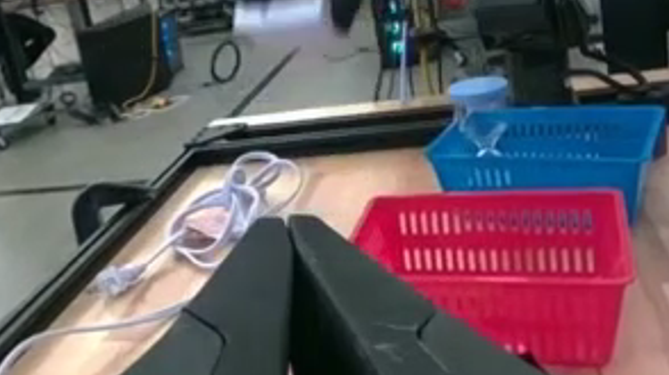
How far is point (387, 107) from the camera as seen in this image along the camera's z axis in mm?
847

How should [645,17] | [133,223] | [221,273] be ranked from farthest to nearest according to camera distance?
1. [645,17]
2. [133,223]
3. [221,273]

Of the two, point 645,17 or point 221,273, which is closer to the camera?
point 221,273

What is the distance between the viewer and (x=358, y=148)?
2.545 ft

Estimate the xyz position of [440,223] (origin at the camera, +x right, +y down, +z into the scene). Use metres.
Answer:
(0.066, 0.022, 0.498)

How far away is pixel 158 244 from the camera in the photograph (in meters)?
0.625

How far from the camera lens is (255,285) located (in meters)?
0.081

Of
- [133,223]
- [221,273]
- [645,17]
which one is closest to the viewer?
[221,273]

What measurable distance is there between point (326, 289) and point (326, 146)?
2.300ft

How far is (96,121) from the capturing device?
4248 mm

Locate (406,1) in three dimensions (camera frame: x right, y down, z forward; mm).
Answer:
(111, -299, 1183)

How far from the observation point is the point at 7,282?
98.22 inches

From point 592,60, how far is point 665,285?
0.445 meters

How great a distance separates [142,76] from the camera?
4474 millimetres

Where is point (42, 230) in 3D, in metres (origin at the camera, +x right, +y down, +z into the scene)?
(-1.189, 0.180, 2.886)

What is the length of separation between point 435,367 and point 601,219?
427 millimetres

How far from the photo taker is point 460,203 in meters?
0.491

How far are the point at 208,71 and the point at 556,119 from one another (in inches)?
175.58

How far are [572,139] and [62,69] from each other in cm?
439.6

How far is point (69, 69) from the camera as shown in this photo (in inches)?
177.67
